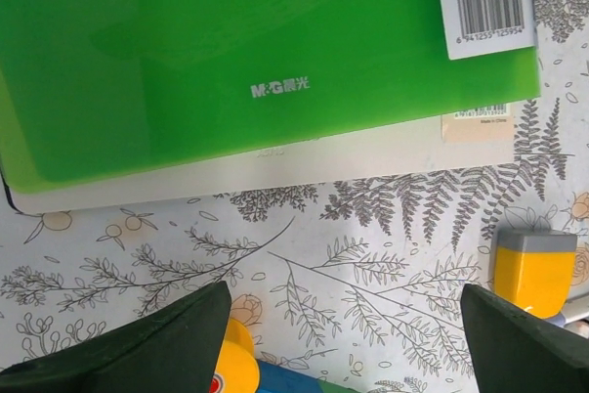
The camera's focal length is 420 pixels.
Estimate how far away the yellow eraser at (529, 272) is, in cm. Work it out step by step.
Physical size ≈ 4.4 cm
Edge pixels: (495, 269), (570, 276)
Apparent size = √((570 - 495)² + (276 - 269)²) = 75 px
Distance = focal length · physical size / apparent size = 420 · 4.4 / 75 = 24.6 cm
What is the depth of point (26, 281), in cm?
18.2
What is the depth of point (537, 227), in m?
0.261
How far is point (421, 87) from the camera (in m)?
0.191
